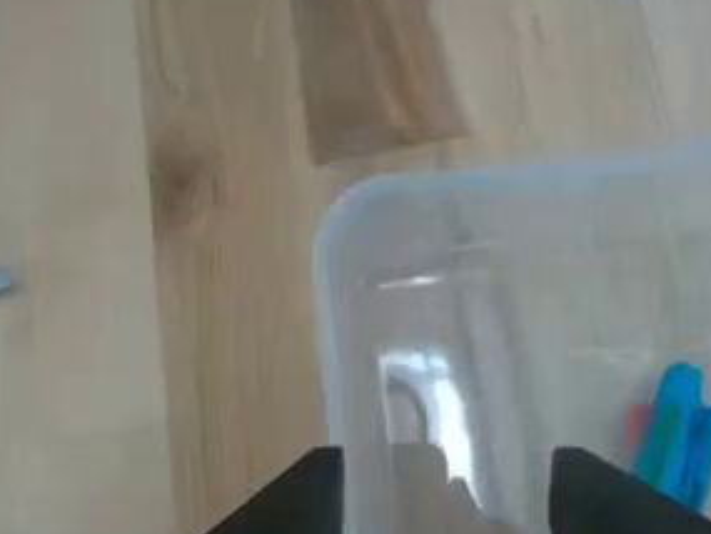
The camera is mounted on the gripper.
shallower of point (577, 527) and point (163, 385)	Point (577, 527)
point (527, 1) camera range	21 centimetres
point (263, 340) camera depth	20 centimetres
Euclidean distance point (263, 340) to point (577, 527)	12 centimetres
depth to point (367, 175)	21 centimetres
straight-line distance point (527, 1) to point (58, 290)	14 centimetres
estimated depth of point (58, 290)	21 centimetres
